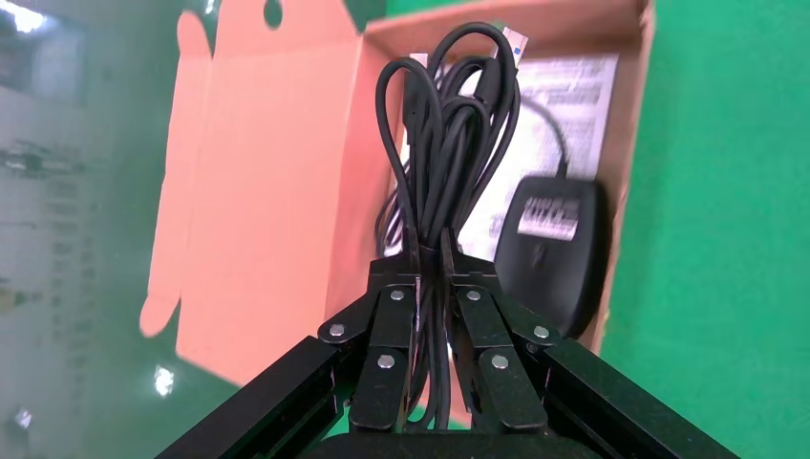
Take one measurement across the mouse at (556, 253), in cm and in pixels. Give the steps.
Actual size ≈ 5.8 cm
Endpoints: (499, 241), (606, 264)
Size in pixels = sqrt((606 - 499)^2 + (264 - 241)^2) = 109 px
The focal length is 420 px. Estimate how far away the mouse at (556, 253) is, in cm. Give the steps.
Distance = focal length * actual size / size in pixels = 420 * 5.8 / 109 = 22.3 cm
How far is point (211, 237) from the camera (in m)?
0.369
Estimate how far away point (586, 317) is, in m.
0.217
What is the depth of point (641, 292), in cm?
22.0
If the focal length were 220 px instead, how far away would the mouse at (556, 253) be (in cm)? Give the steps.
Distance = focal length * actual size / size in pixels = 220 * 5.8 / 109 = 11.7 cm
